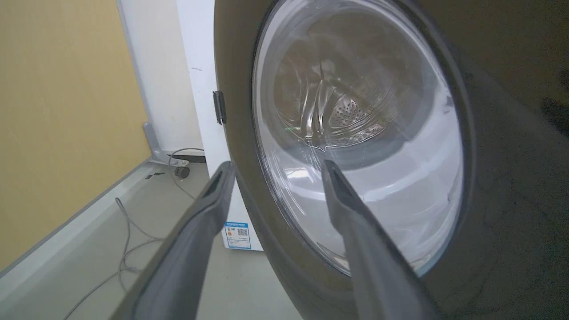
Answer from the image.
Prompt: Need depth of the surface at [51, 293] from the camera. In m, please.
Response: 0.562 meters.

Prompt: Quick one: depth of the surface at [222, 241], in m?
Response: 0.703 meters.

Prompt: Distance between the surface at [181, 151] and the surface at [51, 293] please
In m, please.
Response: 0.696 meters.

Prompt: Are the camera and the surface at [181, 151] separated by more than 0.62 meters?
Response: Yes.

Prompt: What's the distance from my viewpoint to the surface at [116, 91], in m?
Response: 0.846 meters.

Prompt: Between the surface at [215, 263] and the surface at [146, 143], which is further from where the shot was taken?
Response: The surface at [146, 143].

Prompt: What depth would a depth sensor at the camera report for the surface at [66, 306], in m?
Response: 0.531 meters.

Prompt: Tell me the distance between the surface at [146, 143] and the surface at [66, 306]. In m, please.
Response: 0.674 meters.

